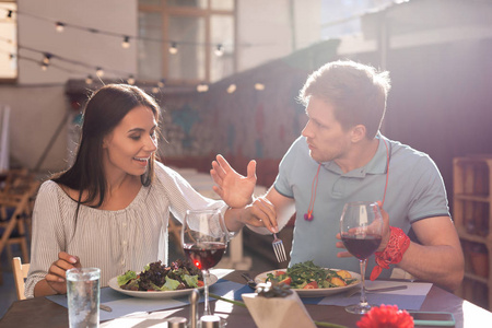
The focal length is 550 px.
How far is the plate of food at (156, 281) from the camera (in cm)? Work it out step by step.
Edges: (108, 282), (203, 279)
Actual span: about 26.8 cm
Span in pixels = sqrt((203 - 108)^2 + (282 - 279)^2) = 95 px
Distance = focal length * actual span / span in pixels = 550 * 26.8 / 95 = 155.2 cm
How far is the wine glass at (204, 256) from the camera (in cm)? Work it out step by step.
Edges: (204, 209), (204, 314)
Actual span: about 25.1 cm
Span in pixels = 314 - 209 = 105 px
Distance = focal length * actual span / span in pixels = 550 * 25.1 / 105 = 131.5 cm
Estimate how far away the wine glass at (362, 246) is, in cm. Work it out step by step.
Edges: (361, 202), (361, 314)
Actual span: about 27.5 cm
Span in pixels = 314 - 202 = 112 px
Distance = focal length * actual span / span in pixels = 550 * 27.5 / 112 = 135.0 cm
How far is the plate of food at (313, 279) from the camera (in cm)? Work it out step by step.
Edges: (254, 280), (360, 276)
Actual span: about 29.9 cm
Span in pixels = sqrt((360 - 254)^2 + (280 - 276)^2) = 106 px
Distance = focal length * actual span / span in pixels = 550 * 29.9 / 106 = 155.1 cm
